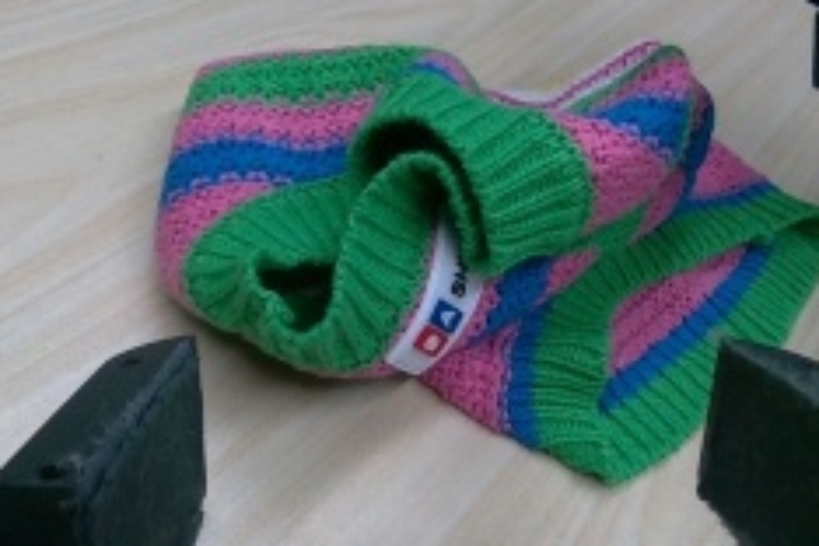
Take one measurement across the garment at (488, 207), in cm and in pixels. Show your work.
True span ≈ 18.2 cm
Opposite edges: (191, 98), (792, 320)
Span in pixels = √((792 − 191)² + (320 − 98)²) = 641 px
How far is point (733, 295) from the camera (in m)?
0.22
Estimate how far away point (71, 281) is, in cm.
17.7
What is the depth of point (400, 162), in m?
0.15
